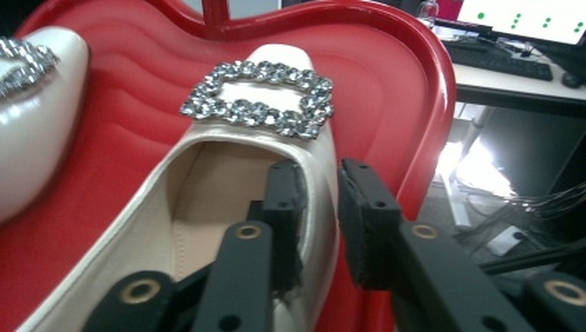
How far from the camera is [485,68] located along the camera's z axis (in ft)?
3.687

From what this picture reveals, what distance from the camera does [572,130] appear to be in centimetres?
115.6

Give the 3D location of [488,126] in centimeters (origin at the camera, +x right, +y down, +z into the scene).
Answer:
(115.0, -22.9, 175.1)

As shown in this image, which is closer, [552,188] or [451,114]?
[451,114]

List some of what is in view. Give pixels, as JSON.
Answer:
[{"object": "rhinestone buckle", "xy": [239, 112]}]

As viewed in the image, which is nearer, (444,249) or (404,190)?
(444,249)

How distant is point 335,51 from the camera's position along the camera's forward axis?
171 mm

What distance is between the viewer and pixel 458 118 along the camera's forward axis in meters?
1.545

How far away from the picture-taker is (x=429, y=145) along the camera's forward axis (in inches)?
5.50

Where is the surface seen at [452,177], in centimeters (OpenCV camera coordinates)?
(91.8, 6.9, 171.5)

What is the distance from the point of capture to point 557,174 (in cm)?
122.8

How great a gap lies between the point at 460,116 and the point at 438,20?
524 millimetres

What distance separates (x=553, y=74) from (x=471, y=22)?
0.365 m

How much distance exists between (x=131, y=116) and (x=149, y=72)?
31 millimetres

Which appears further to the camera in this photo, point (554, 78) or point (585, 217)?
point (585, 217)

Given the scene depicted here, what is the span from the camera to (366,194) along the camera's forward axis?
8.0 centimetres

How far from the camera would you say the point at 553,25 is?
1124 millimetres
